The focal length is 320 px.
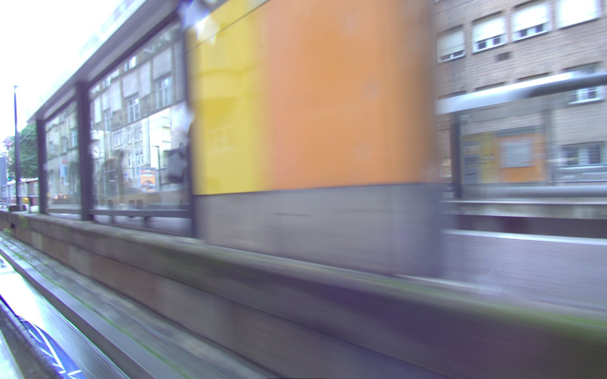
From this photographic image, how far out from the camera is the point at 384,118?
5.74 ft

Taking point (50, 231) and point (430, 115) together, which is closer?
point (430, 115)

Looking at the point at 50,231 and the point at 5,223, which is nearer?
the point at 50,231

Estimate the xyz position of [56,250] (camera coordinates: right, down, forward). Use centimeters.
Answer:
(-481, 121, 627)

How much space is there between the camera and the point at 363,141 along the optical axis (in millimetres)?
1824

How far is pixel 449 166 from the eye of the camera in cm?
150

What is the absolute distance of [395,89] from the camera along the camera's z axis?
1.67m

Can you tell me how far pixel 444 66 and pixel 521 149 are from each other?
0.51m

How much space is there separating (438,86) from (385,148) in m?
0.37

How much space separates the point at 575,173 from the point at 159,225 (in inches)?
195

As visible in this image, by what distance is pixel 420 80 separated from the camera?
1606 mm

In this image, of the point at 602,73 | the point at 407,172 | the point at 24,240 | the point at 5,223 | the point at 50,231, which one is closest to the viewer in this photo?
the point at 602,73

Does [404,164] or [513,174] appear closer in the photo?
[513,174]

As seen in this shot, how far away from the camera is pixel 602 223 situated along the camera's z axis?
3.92 feet

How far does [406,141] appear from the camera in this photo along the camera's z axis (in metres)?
1.68

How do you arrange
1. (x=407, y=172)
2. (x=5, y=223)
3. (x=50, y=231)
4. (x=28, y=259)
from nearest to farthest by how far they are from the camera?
(x=407, y=172)
(x=50, y=231)
(x=28, y=259)
(x=5, y=223)

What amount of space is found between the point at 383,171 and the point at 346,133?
11.1 inches

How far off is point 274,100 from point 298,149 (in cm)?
37

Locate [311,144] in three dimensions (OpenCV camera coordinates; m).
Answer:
(0.08, -0.26, 1.96)

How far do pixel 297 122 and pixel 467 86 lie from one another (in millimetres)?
911

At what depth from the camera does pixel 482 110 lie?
146 cm

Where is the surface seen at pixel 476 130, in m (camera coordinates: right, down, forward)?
(0.83, -0.26, 1.47)

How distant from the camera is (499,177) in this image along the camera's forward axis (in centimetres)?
142
